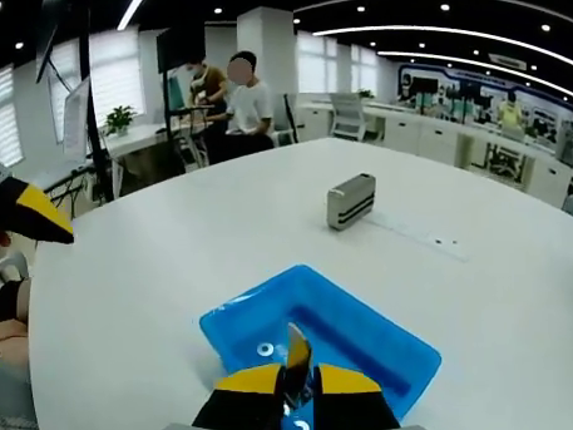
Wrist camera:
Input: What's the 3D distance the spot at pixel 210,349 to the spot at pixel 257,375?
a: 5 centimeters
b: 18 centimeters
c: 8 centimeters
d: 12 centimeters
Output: b
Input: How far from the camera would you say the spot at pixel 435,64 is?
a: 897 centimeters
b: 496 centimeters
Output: b
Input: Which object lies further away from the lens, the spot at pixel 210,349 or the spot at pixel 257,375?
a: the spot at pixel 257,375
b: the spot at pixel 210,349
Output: b
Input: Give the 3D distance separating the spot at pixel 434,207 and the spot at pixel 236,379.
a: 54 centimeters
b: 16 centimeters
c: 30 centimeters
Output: a
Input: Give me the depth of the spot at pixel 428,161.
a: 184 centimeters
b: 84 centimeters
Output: b
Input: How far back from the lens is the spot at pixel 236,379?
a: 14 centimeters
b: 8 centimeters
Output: b
